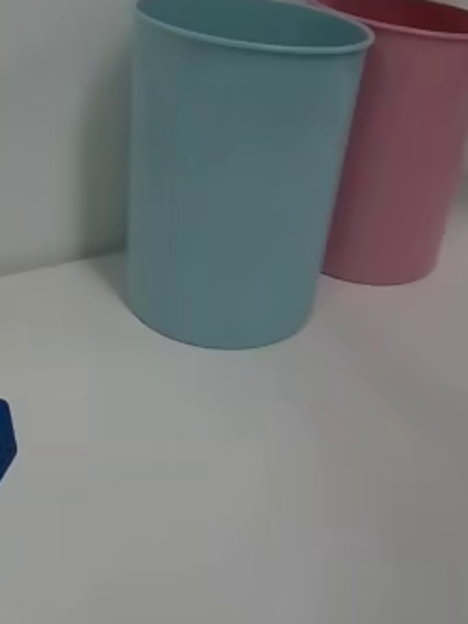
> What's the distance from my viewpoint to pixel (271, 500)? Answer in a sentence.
It's about 0.391 m away.
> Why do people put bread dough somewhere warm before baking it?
Warmth helps the yeast work so that the dough rises.
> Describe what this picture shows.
A light blue bin and a pink bin stand side by side on a white surface near a pale wall, with part of a dark blue object at the left edge.
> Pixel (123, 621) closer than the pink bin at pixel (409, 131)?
Yes
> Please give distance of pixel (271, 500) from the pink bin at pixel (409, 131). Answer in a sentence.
It's about 0.284 m.
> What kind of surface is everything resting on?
Everything is resting on a plain, smooth white surface.
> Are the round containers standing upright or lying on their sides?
They are both standing upright.
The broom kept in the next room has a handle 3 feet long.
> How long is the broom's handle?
3 feet
